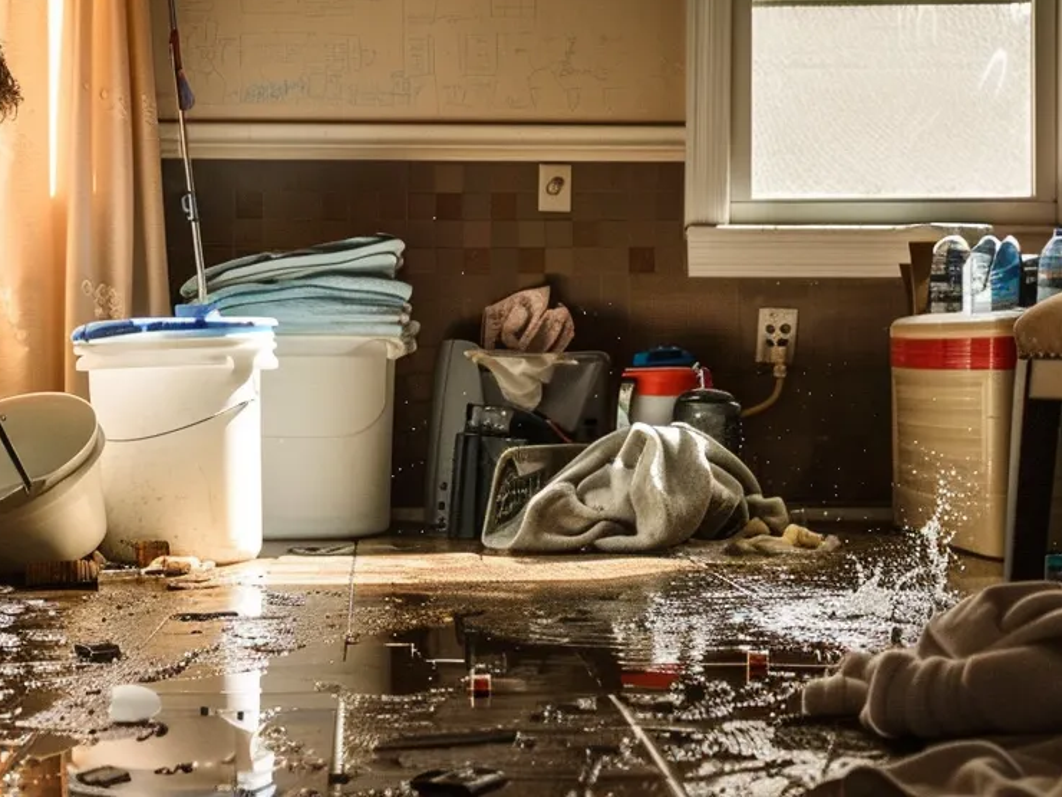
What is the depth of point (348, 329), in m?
3.920
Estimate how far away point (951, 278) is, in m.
3.768
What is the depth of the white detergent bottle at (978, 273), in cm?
363.3
